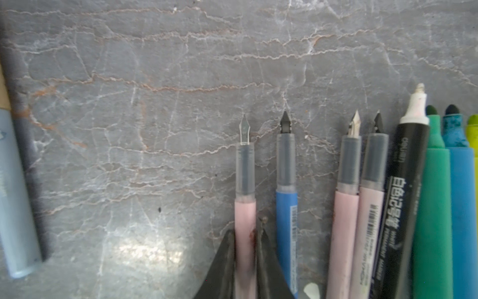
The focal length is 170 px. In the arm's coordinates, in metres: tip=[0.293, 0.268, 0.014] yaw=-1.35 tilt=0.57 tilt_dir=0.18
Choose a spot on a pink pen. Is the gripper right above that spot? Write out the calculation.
Pink pen: pixel (371, 190)
Going straight down, the gripper lands at: (243, 240)
Gap right in the picture ~ 0.072 m
Gap up in the picture ~ 0.026 m
Picture right, in the arm's axes = (cos(yaw), sin(yaw)) = (cos(-1.35), sin(-1.35)) = (0.219, -0.976)
Picture up, in the arm's axes = (-sin(yaw), cos(yaw)) = (0.976, 0.219)
Move = gap right * picture right + gap up * picture up = 0.072 * (0.219, -0.976) + 0.026 * (0.976, 0.219) = (0.041, -0.065) m
Goal = tip + move = (0.293, 0.268) + (0.041, -0.065) = (0.334, 0.203) m
Distance to move = sqrt(0.041**2 + (-0.065)**2) = 0.077 m
Lined up (within 0.02 m)? 0.077 >= 0.02, so no
